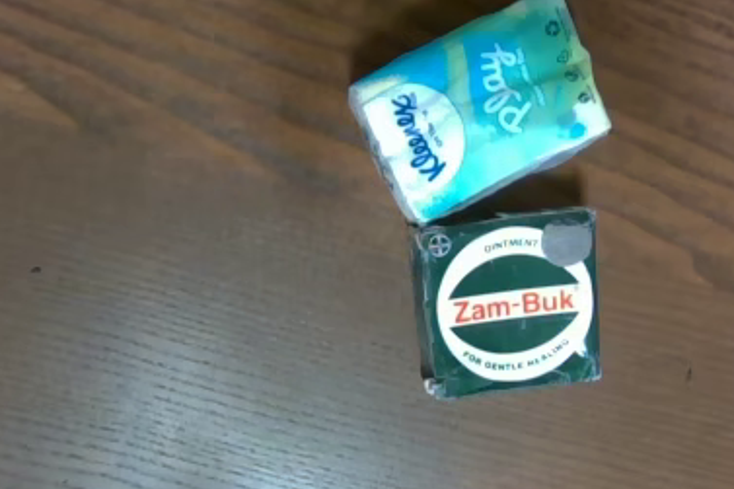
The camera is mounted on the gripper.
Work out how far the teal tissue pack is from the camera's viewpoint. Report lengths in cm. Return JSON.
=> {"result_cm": 20.2}
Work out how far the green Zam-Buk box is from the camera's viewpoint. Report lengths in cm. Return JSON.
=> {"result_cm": 22.2}
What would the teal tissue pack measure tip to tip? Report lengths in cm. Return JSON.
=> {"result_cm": 7.5}
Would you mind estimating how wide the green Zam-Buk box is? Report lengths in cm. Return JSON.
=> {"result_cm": 6.3}
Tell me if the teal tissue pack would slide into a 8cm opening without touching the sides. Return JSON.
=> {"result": true}
